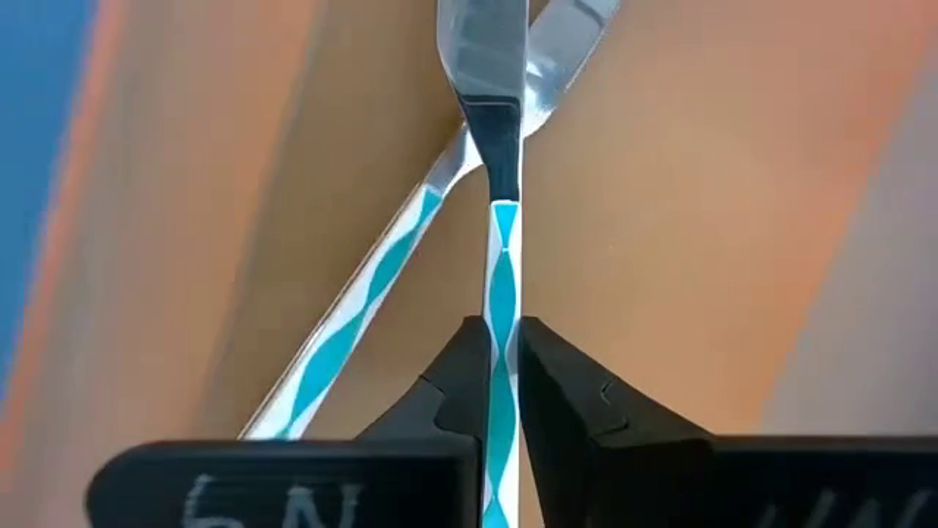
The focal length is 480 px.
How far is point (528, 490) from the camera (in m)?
0.150
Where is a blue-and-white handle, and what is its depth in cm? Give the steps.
Position in the image: (285, 415)
Opposite edges: (331, 308), (364, 331)
Size in the image = sqrt((364 - 331)^2 + (331 - 308)^2) = 40 px
Physical size: about 1.1 cm
Distance = focal length * physical size / size in the image = 480 * 1.1 / 40 = 13.2 cm
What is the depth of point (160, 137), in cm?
12.4
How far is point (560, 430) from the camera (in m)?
0.073
